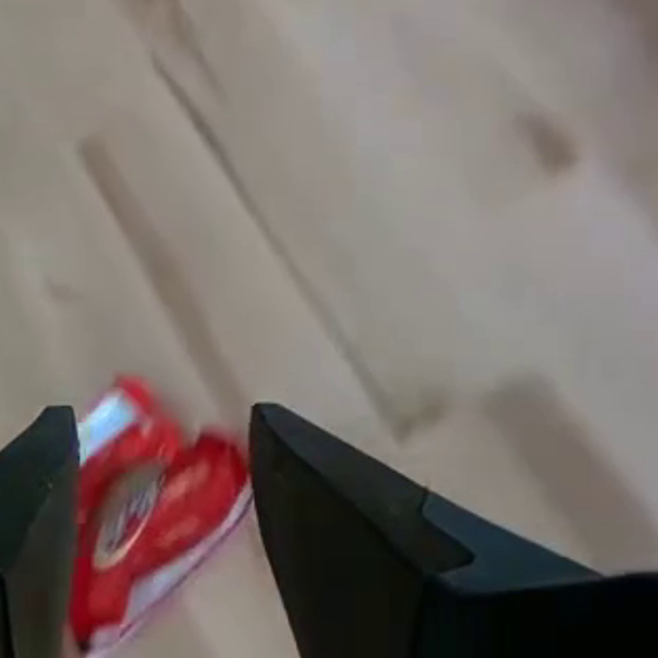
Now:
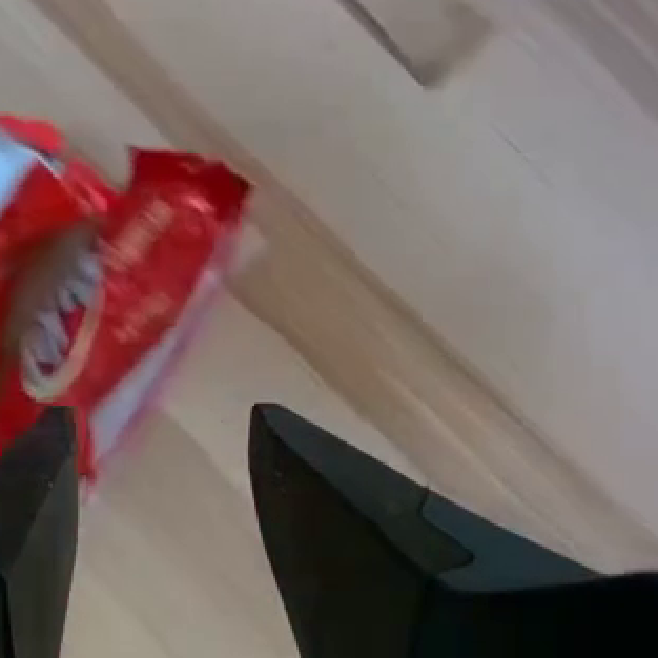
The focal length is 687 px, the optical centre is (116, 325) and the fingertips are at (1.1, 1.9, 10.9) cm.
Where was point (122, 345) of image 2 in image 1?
[159, 548]
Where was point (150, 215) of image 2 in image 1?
[197, 470]
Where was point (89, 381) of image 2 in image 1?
[132, 564]
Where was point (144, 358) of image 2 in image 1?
[172, 560]
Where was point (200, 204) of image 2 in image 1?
[228, 473]
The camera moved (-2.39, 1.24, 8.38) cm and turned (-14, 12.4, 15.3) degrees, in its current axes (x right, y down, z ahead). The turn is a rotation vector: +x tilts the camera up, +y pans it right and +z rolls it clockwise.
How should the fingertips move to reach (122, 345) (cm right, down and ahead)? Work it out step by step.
In image 1: (159, 548)
Lens distortion: small
Without the rotation = (159, 548) rotated by (14, -12.4, -15.3) degrees = (45, 376)
Disparity in x = 45 - 122 = -77 px
Pixels from centre = 45 - 116 = -71 px
Depth = (focal length * move right - pixels from centre * move ahead) / disparity = (687 * (-2.39) - (-71) * 8.38) / (-77) = (-1641.93 - (-594.98)) / (-77) = -1046.95 / (-77) = 13.6 cm
Right of the camera = (x - centre x) * depth / focal length = (122 - 116) * 13.6 / 687 = 0.1 cm
Down from the camera = (y - centre y) * depth / focal length = (345 - 325) * 13.6 / 687 = 0.4 cm
From the fingertips = (right, down, depth) - fingertips = (0.1, 0.4, 13.6) - (1.1, 1.9, 10.9) = (-1.0, -1.5, 2.7) cm
Between the fingers? no
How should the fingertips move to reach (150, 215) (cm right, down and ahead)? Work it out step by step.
In image 1: (197, 470)
Lens distortion: small
Without the rotation = (197, 470) rotated by (14, -12.4, -15.3) degrees = (61, 295)
Disparity in x = 61 - 150 = -89 px
Pixels from centre = 61 - 116 = -55 px
Depth = (focal length * move right - pixels from centre * move ahead) / disparity = (687 * (-2.39) - (-55) * 8.38) / (-89) = (-1641.93 - (-460.9)) / (-89) = -1181.03 / (-89) = 13.3 cm
Right of the camera = (x - centre x) * depth / focal length = (150 - 116) * 13.3 / 687 = 0.7 cm
Down from the camera = (y - centre y) * depth / focal length = (215 - 325) * 13.3 / 687 = -2.1 cm
From the fingertips = (right, down, depth) - fingertips = (0.7, -2.1, 13.3) - (1.1, 1.9, 10.9) = (-0.4, -4.0, 2.4) cm
Between the fingers? no
